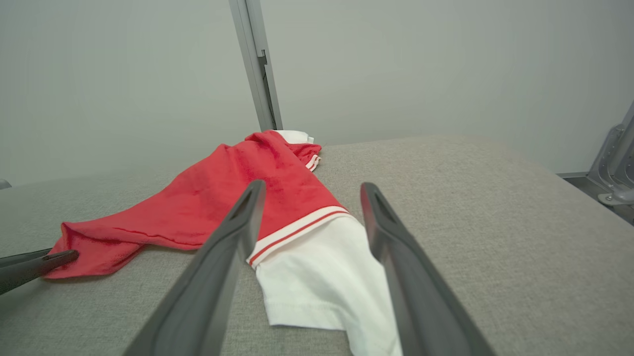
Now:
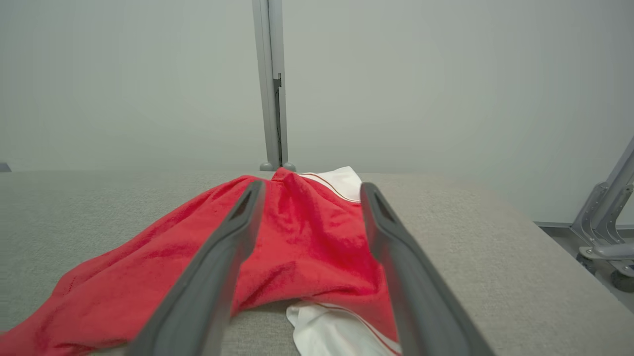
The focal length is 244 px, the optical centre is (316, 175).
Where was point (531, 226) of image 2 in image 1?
[549, 174]
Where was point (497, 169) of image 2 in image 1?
[505, 124]
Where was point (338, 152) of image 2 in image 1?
[336, 126]
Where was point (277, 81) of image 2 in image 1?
[262, 58]
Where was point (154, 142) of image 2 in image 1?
[147, 141]
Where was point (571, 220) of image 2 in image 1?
[587, 168]
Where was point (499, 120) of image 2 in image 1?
[503, 70]
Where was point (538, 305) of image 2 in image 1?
[565, 255]
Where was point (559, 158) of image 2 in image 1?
[570, 104]
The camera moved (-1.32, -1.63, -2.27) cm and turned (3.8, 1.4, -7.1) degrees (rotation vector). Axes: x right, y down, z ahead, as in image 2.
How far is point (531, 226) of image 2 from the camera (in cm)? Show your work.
Same point in image 1: (549, 174)
Lens distortion: too large to triangulate
Estimated depth ≈ 31.9 cm
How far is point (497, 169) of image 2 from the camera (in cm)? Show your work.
Same point in image 1: (505, 124)
Lens distortion: small
Corrected for the turn = (505, 124) rotated by (-3.8, -1.4, 7.1) degrees = (498, 164)
Disparity in y = 164 - 169 = -5 px, too small to triangulate
Estimated depth ≈ 70.1 cm
